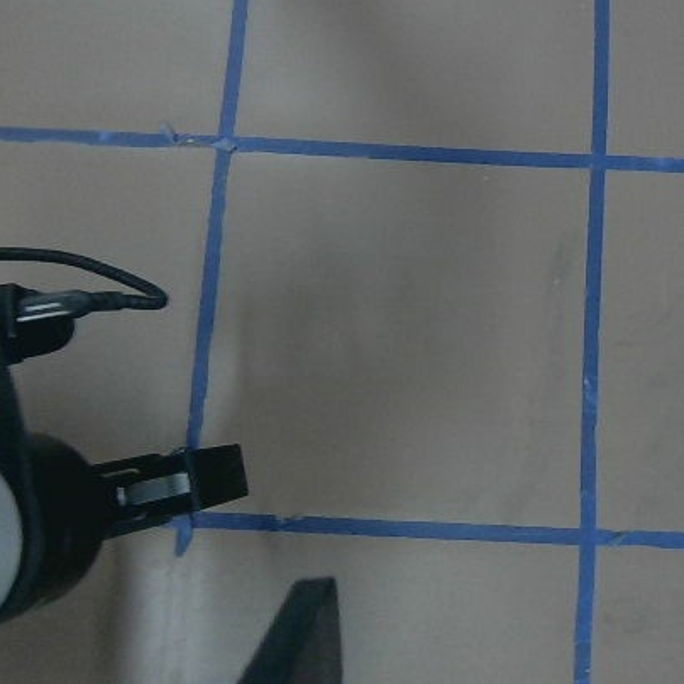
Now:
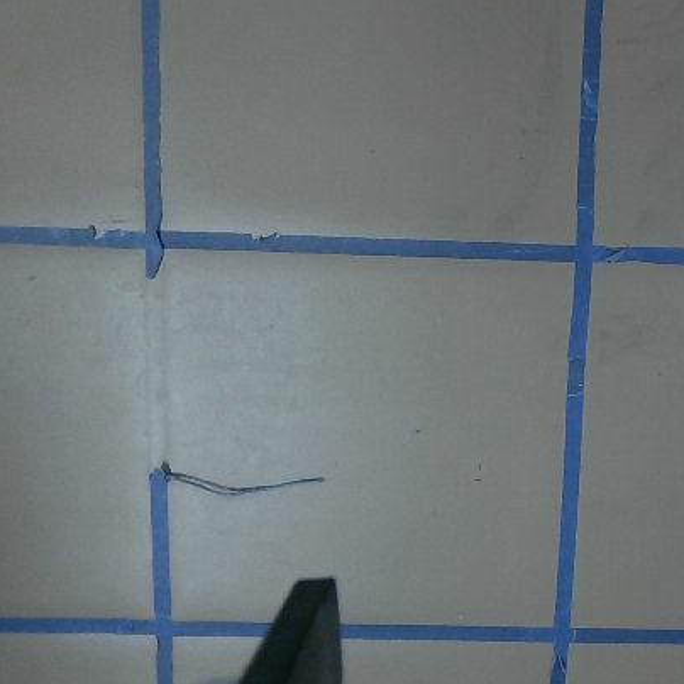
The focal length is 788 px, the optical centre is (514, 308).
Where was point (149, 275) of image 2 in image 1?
[178, 553]
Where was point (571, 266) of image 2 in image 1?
[575, 549]
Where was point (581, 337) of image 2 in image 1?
[586, 621]
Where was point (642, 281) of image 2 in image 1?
[644, 565]
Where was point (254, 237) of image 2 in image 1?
[278, 519]
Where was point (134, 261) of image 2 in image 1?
[165, 540]
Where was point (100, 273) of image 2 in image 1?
[132, 551]
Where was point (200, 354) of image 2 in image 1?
[216, 634]
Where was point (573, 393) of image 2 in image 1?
[579, 680]
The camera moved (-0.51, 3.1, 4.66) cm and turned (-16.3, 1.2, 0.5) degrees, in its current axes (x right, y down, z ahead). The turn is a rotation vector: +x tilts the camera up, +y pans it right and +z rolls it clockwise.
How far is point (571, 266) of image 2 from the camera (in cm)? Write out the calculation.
Match in image 1: (575, 549)
Lens distortion: small
With the camera's turn undone = (575, 549) rotated by (16.3, -1.2, -0.5) degrees = (557, 317)
Shift in y = 317 - 266 = 51 px
Pixels from centre = 317 - 308 = 9 px
Depth = (focal length * move down - pixels from centre * move ahead) / shift = (788 * 3.1 - 9 * 4.66) / 51 = (2442.8 - 41.94) / 51 = 2400.86 / 51 = 47.1 cm
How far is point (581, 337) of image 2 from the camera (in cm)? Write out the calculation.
Match in image 1: (586, 621)
Lens distortion: small
With the camera's turn undone = (586, 621) rotated by (16.3, -1.2, -0.5) degrees = (567, 381)
Shift in y = 381 - 337 = 44 px
Pixels from centre = 381 - 308 = 73 px
Depth = (focal length * move down - pixels from centre * move ahead) / shift = (788 * 3.1 - 73 * 4.66) / 44 = (2442.8 - 340.18) / 44 = 2102.62 / 44 = 47.8 cm
